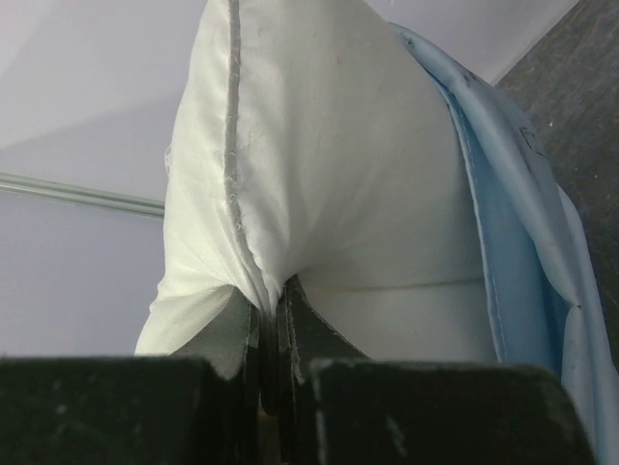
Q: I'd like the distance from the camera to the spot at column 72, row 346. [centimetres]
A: 77.2 centimetres.
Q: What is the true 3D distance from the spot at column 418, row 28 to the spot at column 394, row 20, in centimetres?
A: 3.7 centimetres.
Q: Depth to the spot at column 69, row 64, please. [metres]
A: 0.612 metres.
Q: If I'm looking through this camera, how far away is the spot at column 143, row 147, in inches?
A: 30.6 inches.
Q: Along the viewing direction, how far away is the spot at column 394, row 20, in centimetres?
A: 57.5 centimetres.
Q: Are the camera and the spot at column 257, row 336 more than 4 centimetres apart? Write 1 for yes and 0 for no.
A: 1
